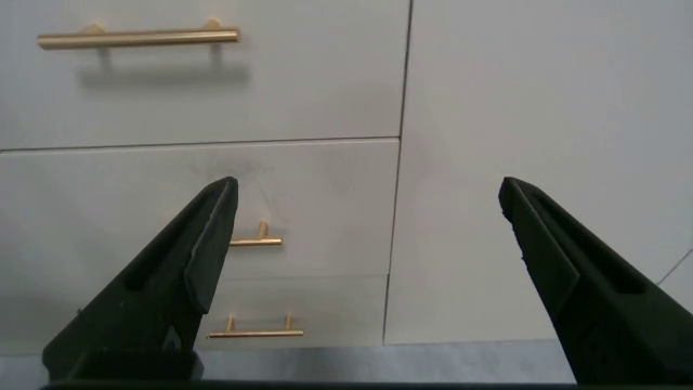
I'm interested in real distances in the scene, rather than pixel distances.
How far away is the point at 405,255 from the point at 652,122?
285 mm

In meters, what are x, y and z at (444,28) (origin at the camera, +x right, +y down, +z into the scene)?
(0.073, -0.123, 0.259)

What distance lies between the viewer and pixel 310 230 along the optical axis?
41.4 cm

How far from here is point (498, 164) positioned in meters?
0.355

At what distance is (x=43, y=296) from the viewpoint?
0.502 meters

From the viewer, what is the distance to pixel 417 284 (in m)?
0.509

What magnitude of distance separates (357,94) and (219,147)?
0.137 m

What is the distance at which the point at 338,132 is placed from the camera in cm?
32.1

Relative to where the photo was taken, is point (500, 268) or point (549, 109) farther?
point (500, 268)

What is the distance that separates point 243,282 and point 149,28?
0.333 m

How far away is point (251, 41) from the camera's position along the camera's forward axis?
26.2 cm

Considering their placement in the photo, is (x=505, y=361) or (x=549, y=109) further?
(x=505, y=361)

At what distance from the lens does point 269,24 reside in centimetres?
25.4

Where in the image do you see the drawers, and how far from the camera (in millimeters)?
[217,98], 293 millimeters

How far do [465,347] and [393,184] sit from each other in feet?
1.642

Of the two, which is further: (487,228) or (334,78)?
(487,228)

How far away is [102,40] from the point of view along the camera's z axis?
0.771 ft

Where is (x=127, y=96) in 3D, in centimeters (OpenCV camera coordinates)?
(-18.0, -8.1, 29.0)
